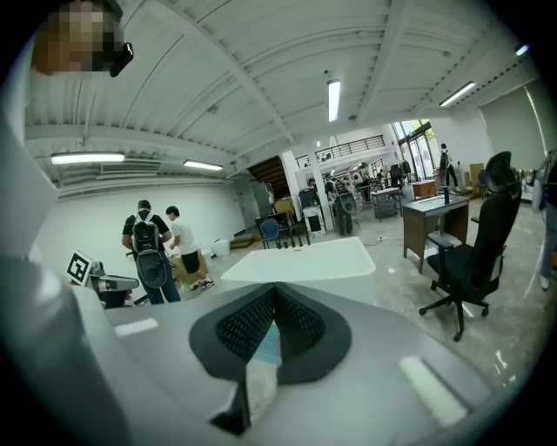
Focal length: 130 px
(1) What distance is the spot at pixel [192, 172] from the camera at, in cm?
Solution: About 373.9 centimetres.
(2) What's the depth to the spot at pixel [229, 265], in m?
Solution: Estimated at 3.222 metres.
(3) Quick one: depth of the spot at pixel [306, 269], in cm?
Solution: I'd estimate 113.3 centimetres.
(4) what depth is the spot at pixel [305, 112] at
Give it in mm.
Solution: It's about 2380 millimetres away.
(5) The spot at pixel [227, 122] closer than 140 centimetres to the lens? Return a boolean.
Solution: False
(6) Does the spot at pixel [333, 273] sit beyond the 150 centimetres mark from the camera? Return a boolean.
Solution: False
